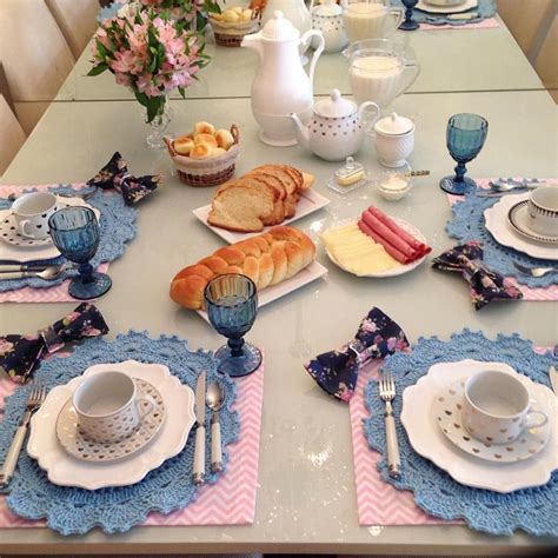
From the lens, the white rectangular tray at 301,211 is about six feet away.
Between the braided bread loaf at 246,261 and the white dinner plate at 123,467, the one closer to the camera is the white dinner plate.
